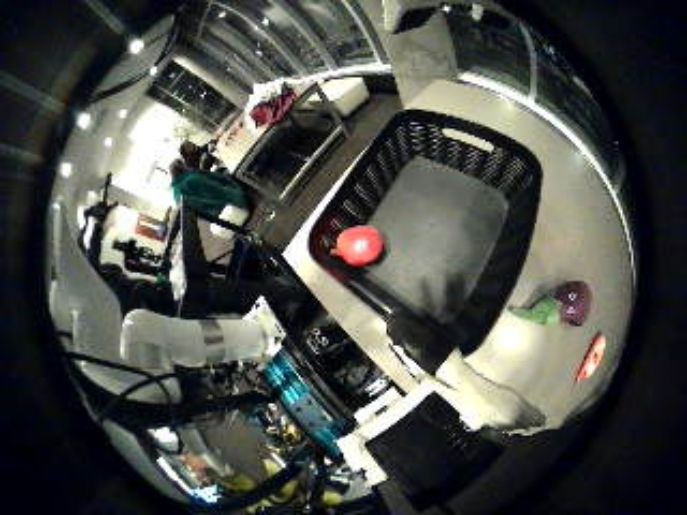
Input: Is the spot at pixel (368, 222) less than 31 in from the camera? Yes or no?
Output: yes
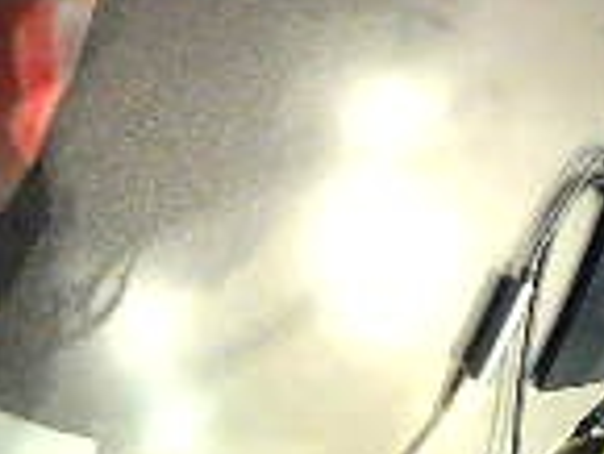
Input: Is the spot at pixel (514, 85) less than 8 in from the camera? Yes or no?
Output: yes
